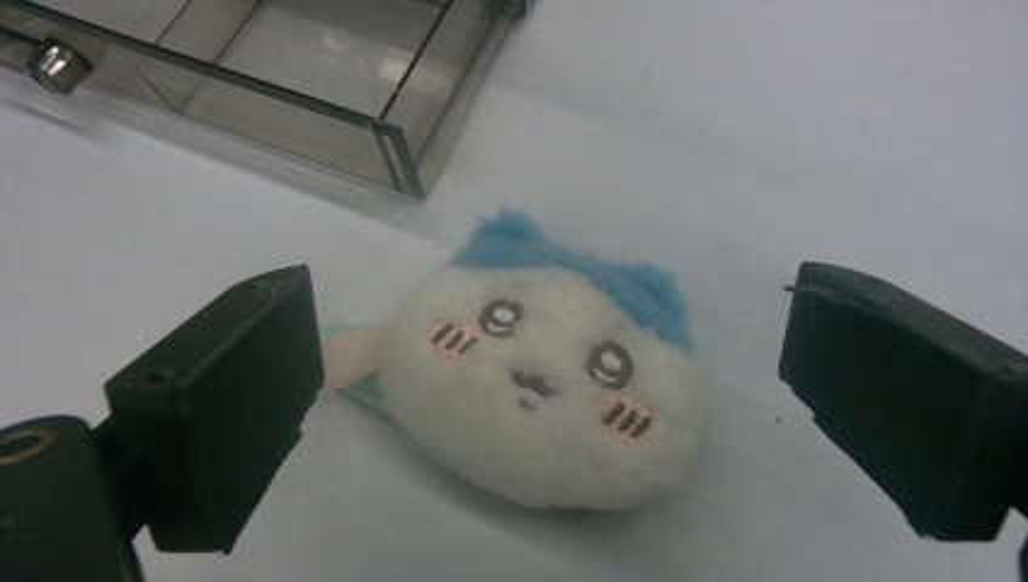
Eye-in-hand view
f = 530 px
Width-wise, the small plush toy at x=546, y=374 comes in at 6.1 centimetres.
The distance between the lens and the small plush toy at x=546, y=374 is 8.8 centimetres.
